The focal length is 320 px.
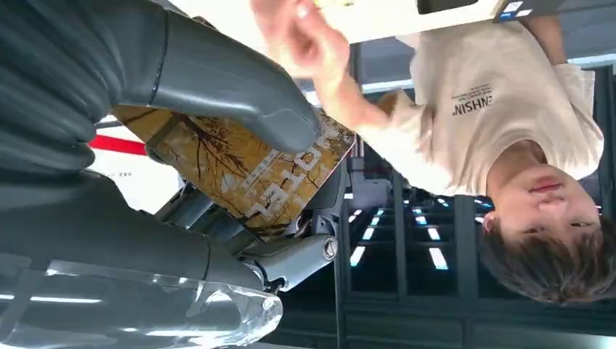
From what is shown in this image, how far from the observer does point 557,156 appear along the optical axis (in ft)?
2.081

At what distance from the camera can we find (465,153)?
2.214 feet

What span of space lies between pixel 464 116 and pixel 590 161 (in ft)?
0.879

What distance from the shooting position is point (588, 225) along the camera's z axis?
0.507 m

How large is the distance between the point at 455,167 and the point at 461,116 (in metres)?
0.111

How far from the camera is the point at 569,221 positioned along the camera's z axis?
1.692 feet

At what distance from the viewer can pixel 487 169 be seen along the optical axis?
65.2cm

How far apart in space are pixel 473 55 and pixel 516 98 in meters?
0.126

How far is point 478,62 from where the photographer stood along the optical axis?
0.669 meters

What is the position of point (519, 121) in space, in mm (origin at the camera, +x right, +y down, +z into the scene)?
(429, -112, 636)

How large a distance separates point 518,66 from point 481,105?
10.6 centimetres

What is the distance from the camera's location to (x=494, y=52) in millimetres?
661

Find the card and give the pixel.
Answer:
[248,170]

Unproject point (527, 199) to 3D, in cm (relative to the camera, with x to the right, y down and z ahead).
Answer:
(39.0, 4.1, 55.5)

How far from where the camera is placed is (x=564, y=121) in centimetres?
64.0
